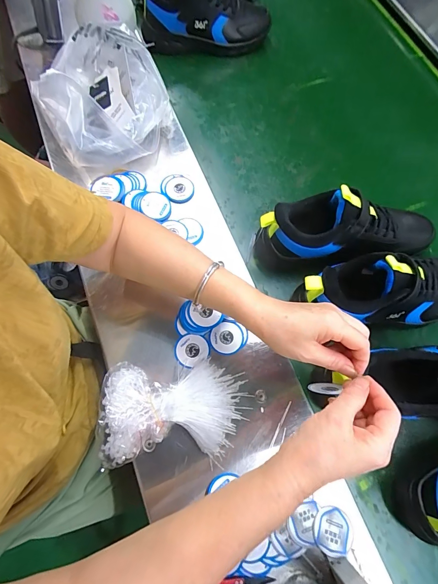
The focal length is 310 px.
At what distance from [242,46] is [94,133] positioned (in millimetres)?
395

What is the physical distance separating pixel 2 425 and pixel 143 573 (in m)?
0.17

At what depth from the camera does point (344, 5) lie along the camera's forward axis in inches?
29.26

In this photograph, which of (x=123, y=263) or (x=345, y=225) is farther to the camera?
(x=345, y=225)

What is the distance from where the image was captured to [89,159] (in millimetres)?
496

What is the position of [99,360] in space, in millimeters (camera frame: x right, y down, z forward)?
(-179, 102, 470)

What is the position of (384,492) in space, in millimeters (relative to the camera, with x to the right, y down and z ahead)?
(223, 269, 421)

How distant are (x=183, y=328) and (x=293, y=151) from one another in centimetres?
41.2

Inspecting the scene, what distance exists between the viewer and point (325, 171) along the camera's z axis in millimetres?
581

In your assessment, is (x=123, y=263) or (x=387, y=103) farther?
(x=387, y=103)

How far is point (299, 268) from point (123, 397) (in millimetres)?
314

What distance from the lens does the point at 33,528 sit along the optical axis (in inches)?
17.40

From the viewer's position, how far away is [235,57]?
2.181ft

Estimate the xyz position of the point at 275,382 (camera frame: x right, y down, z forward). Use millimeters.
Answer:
(78, 124, 430)

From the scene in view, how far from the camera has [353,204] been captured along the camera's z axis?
1.377ft

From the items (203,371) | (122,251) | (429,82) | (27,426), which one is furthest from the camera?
(429,82)

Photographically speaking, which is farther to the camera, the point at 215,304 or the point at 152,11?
the point at 152,11

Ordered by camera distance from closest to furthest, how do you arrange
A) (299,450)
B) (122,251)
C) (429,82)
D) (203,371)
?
(299,450)
(122,251)
(203,371)
(429,82)

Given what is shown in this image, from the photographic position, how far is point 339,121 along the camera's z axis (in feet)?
2.02

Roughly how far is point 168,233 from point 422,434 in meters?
0.45

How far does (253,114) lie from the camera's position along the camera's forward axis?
62.4 cm

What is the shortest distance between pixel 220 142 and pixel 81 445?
561mm

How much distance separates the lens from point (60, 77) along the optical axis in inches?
18.31
